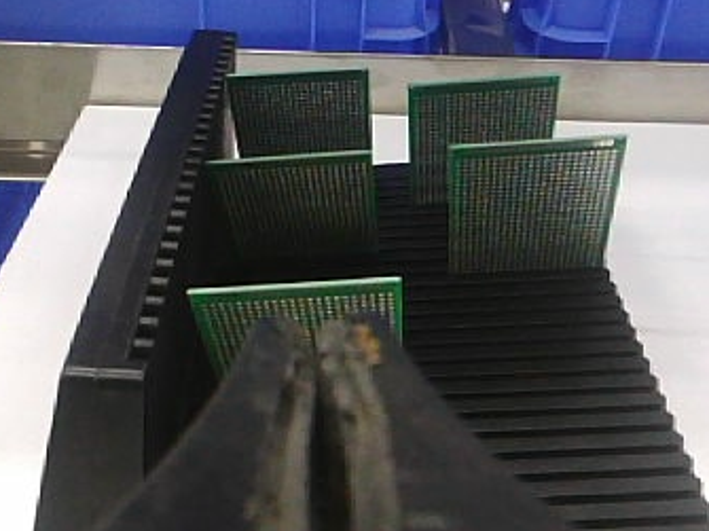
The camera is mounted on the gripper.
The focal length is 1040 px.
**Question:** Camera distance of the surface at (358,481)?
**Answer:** 3.5 inches

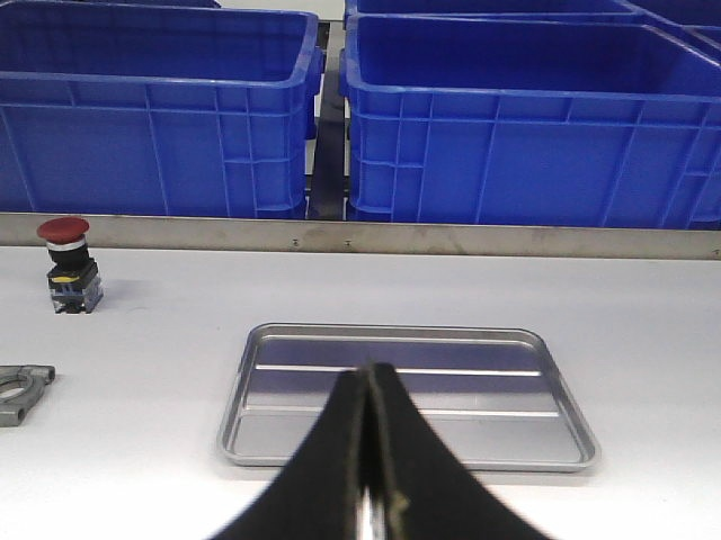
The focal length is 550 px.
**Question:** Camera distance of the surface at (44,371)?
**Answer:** 15.3 inches

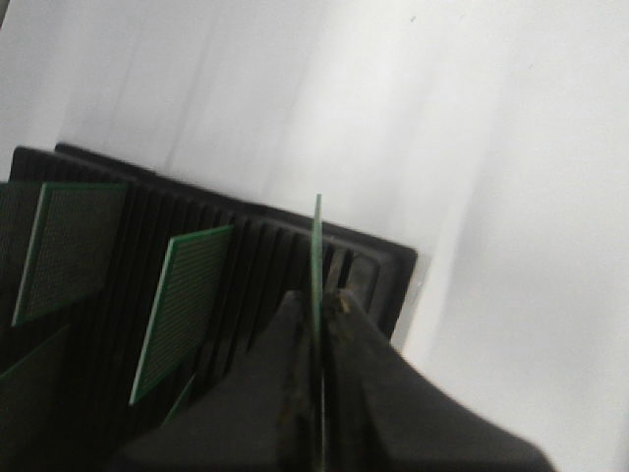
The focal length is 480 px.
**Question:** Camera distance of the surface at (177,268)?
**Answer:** 7.4 inches

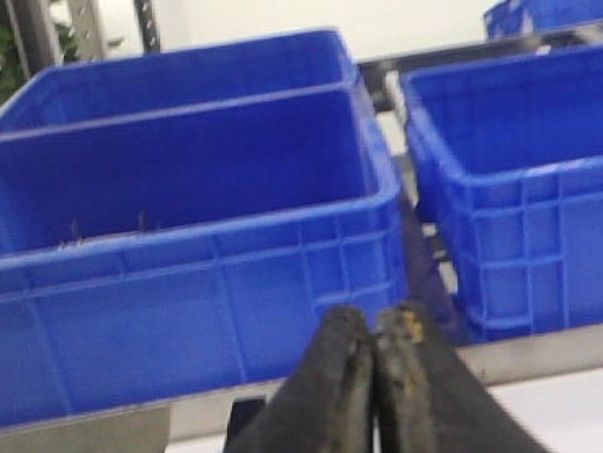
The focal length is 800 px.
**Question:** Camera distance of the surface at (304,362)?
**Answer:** 3.7 inches

